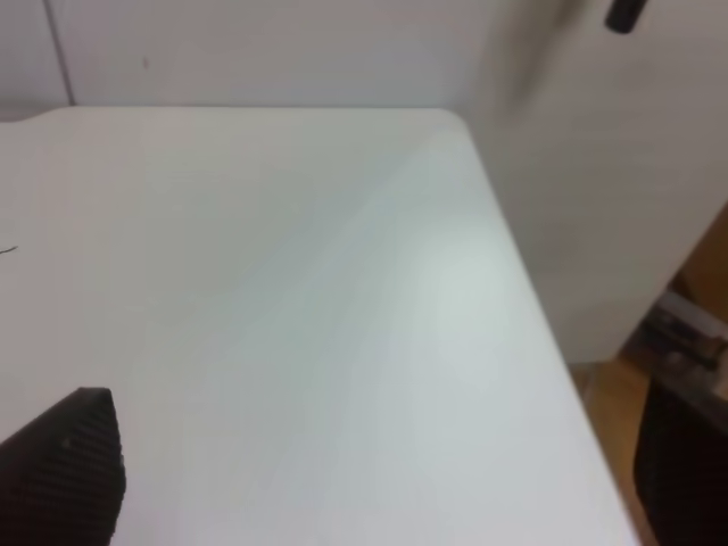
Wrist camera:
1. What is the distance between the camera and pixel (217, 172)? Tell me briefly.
Depth: 64.0cm.
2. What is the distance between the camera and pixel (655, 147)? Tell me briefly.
Depth: 85.6cm.
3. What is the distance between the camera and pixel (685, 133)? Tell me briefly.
Depth: 84.2cm.
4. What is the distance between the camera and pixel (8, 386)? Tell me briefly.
Depth: 46.5cm.
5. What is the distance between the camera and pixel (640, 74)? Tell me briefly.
Depth: 76.5cm.
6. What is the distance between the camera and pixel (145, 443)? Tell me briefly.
Depth: 44.7cm.
